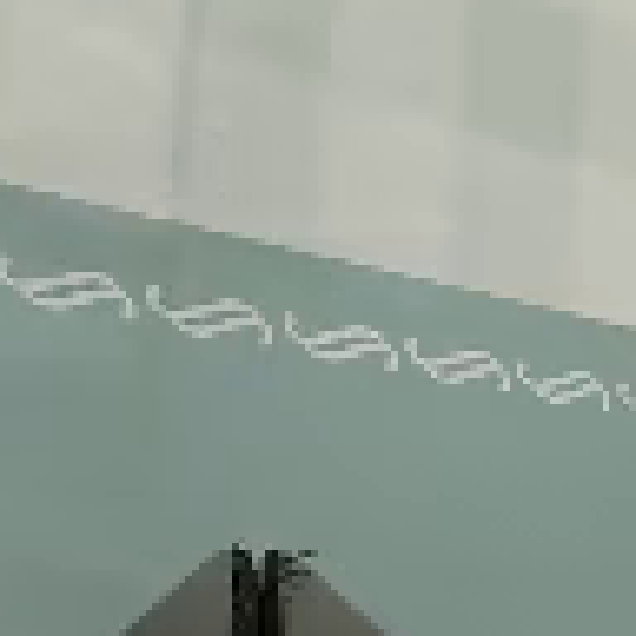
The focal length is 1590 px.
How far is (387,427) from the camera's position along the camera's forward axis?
14.32 inches

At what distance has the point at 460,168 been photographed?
381mm

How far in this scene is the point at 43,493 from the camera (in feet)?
1.026

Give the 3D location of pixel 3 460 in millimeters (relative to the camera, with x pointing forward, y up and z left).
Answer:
(308, -28, 61)

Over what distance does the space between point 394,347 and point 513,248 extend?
0.145ft

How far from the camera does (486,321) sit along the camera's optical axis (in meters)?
0.384

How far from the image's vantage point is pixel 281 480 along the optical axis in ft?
1.135

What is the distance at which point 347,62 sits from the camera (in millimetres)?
364

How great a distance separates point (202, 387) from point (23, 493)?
4.7 cm

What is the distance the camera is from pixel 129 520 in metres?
0.323

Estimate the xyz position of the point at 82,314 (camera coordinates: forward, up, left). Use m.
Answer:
(0.321, 0.001, 0.047)

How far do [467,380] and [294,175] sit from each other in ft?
0.218

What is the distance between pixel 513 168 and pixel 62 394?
0.134 metres

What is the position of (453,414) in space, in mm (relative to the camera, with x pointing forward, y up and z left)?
(375, -23, -32)

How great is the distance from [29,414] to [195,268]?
49mm

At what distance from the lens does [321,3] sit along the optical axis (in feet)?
1.185

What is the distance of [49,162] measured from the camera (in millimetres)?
319

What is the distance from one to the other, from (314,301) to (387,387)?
27 millimetres
